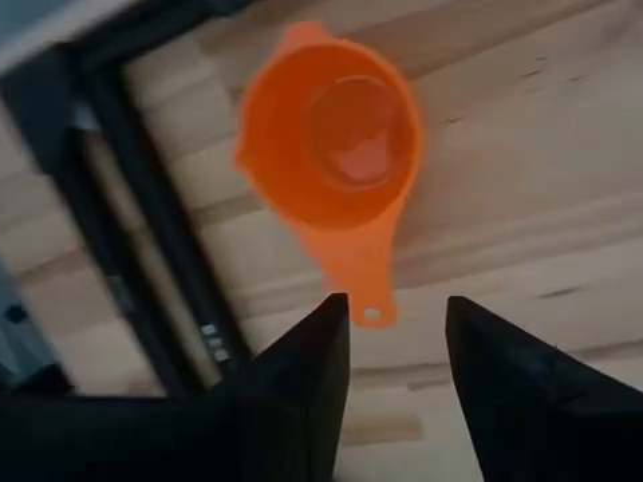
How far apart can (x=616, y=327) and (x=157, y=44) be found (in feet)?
0.996

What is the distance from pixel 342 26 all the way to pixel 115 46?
0.128 metres

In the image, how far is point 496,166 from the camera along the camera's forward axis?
0.718 ft

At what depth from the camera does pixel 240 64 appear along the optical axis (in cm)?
24.9

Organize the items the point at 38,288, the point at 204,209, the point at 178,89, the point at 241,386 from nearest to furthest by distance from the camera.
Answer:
1. the point at 241,386
2. the point at 178,89
3. the point at 204,209
4. the point at 38,288

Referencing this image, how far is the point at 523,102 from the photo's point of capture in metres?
0.205

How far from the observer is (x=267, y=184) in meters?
0.214

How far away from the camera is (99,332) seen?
361 millimetres

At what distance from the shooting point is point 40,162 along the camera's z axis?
29.0 centimetres

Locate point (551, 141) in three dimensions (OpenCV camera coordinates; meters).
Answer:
(0.115, -0.050, 0.206)

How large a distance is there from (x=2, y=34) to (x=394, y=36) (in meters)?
0.249

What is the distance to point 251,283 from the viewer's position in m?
0.297

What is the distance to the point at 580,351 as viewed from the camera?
235 mm

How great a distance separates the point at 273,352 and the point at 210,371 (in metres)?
0.281

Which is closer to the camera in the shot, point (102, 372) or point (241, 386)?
point (241, 386)

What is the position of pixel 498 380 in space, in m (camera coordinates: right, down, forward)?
(0.032, 0.025, 0.074)

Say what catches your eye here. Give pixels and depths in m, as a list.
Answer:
- orange cup (331,134): 0.242 m

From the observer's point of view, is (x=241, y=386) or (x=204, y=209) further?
(x=204, y=209)
